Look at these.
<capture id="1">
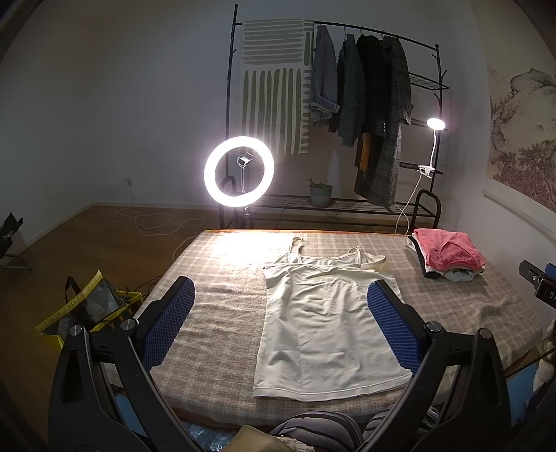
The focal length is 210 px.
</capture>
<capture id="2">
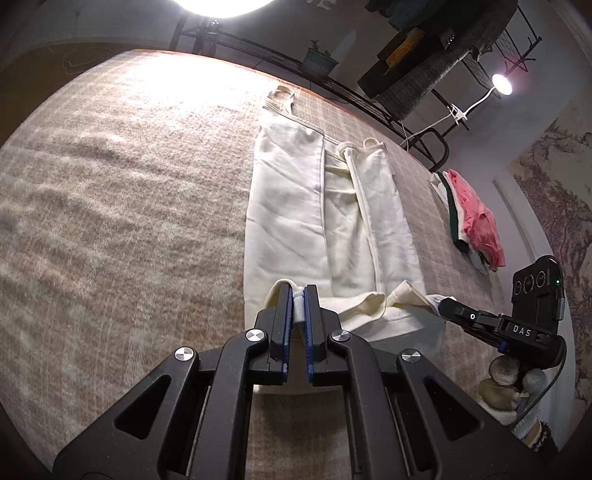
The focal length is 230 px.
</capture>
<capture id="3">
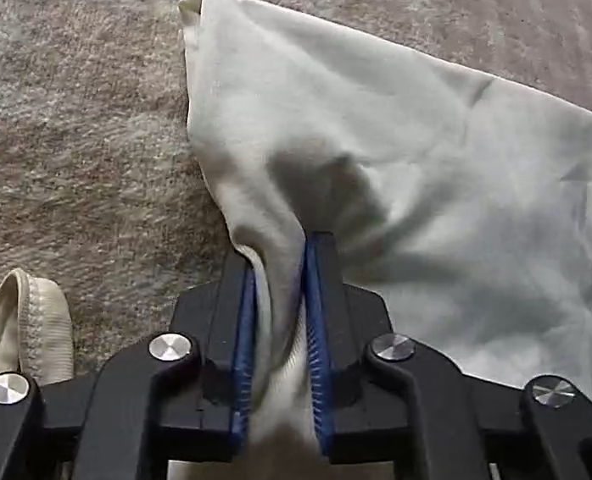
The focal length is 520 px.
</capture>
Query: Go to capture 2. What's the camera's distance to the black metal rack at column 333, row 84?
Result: around 0.908m
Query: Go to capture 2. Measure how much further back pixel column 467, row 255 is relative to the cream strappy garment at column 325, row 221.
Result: around 0.178m
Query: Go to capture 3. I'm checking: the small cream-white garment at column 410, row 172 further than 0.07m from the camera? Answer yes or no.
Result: yes
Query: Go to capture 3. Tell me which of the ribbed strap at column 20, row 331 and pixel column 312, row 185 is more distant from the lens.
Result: pixel column 312, row 185
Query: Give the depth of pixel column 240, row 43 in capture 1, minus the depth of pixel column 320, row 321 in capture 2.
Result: 0.846m
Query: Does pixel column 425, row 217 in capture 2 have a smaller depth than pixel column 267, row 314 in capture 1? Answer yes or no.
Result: yes
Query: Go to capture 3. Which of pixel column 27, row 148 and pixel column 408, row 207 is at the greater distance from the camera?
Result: pixel column 408, row 207
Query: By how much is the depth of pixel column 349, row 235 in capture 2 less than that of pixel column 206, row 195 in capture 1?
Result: 1.537m
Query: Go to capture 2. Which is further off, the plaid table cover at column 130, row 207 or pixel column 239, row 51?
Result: pixel column 239, row 51
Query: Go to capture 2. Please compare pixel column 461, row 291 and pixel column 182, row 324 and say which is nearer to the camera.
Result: pixel column 182, row 324
